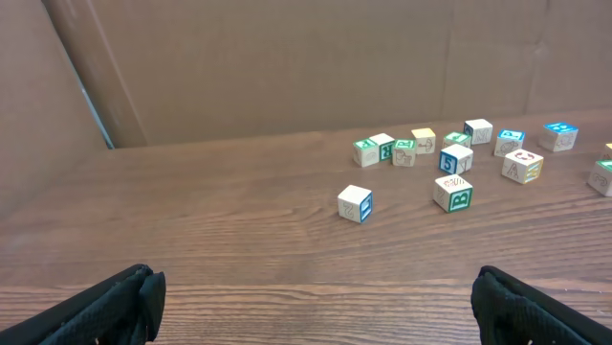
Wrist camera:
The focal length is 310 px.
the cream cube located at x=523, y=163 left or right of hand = right
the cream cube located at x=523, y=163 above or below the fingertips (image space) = above
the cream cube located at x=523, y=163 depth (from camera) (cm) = 38.2
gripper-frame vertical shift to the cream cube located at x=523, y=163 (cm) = down: 8.5
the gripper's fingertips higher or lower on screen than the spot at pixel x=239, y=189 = lower
